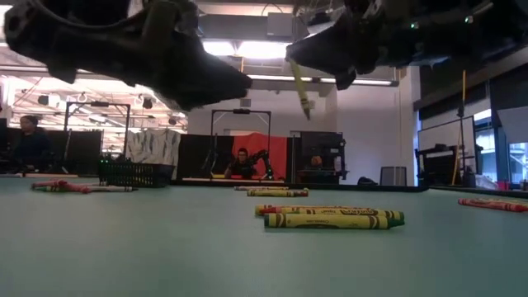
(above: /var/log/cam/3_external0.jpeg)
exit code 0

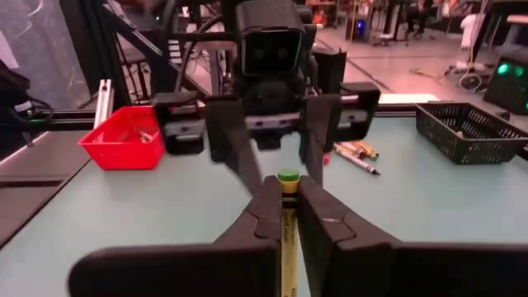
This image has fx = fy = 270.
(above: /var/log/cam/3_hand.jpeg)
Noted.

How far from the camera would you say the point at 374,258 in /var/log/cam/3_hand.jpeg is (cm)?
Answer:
The depth of the point at 374,258 in /var/log/cam/3_hand.jpeg is 4.4 cm.
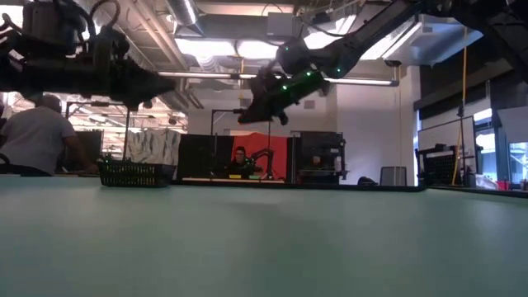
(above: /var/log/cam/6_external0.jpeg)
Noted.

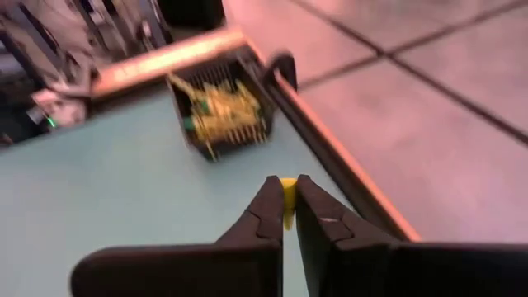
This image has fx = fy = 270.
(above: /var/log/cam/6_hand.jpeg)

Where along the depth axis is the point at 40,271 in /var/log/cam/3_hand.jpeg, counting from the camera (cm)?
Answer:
The estimated depth of the point at 40,271 in /var/log/cam/3_hand.jpeg from the camera is 27.9 cm.
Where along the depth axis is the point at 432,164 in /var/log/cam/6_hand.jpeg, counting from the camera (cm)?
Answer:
The camera is separated from the point at 432,164 in /var/log/cam/6_hand.jpeg by 118.2 cm.
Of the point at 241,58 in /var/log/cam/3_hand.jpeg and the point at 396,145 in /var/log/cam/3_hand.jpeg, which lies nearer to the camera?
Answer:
Between the point at 396,145 in /var/log/cam/3_hand.jpeg and the point at 241,58 in /var/log/cam/3_hand.jpeg, the nearer to the camera turns out to be the point at 241,58 in /var/log/cam/3_hand.jpeg.
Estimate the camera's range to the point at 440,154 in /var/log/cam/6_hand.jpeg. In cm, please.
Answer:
The camera's distance to the point at 440,154 in /var/log/cam/6_hand.jpeg comes out to 120.7 cm.
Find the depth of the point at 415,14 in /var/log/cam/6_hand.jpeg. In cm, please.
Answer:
The depth of the point at 415,14 in /var/log/cam/6_hand.jpeg is 209.2 cm.
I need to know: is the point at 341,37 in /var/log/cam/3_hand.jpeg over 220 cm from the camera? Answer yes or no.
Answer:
Yes
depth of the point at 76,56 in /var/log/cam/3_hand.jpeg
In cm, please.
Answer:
The z-distance from the camera to the point at 76,56 in /var/log/cam/3_hand.jpeg is 272.5 cm.
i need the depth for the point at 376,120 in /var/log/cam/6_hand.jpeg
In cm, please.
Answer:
The camera's distance to the point at 376,120 in /var/log/cam/6_hand.jpeg comes out to 140.2 cm.
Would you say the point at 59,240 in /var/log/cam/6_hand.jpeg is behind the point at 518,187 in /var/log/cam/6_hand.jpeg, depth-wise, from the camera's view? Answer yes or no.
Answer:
No
